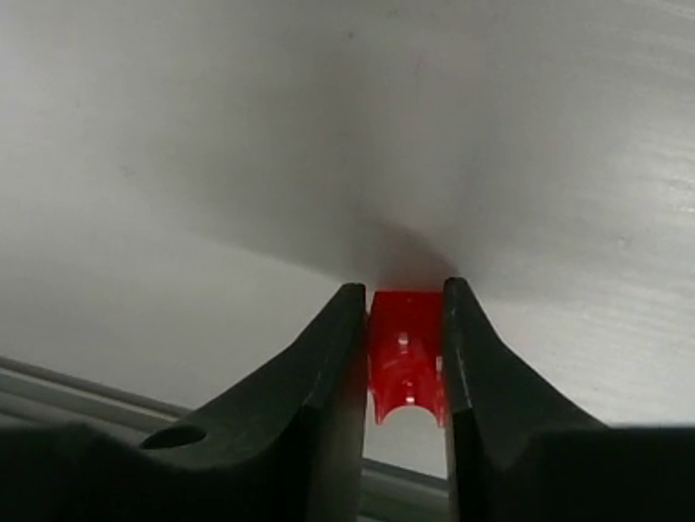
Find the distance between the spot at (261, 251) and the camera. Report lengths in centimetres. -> 16.2 cm.
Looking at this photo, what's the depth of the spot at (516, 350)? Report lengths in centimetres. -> 15.8 cm.
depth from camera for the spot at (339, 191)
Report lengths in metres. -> 0.146 m.
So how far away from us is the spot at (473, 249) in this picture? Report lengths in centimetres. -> 14.6 cm.
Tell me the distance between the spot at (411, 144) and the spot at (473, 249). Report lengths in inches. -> 1.0 in.
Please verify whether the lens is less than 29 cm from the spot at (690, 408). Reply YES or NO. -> YES.
